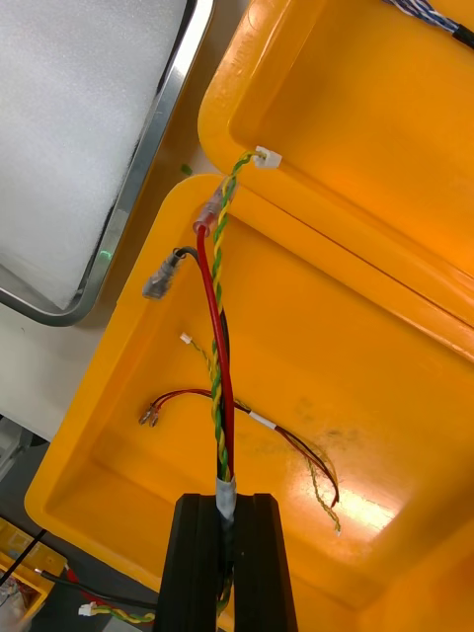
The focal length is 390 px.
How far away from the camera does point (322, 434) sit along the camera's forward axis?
1.012 ft

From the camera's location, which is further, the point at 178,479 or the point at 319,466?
the point at 178,479

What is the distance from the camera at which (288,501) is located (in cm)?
33.8

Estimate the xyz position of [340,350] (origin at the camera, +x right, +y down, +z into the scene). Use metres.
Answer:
(0.081, 0.025, 0.282)

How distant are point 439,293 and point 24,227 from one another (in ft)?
0.913

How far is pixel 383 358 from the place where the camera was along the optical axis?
0.279 meters

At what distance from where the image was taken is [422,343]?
0.887 ft

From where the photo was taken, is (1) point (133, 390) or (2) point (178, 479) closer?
(1) point (133, 390)

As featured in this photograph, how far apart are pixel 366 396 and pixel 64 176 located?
26.8 centimetres

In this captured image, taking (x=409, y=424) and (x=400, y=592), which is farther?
(x=400, y=592)

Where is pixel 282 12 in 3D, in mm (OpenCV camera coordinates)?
(23, -129, 164)

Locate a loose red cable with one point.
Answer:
(263, 421)

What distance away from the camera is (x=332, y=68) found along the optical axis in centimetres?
22.3

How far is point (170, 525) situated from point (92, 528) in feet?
0.228

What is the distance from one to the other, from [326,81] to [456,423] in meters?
0.252

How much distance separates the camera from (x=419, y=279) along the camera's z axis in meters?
0.194

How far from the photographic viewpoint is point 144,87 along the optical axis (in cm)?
23.9

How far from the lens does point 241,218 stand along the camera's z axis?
0.198 metres
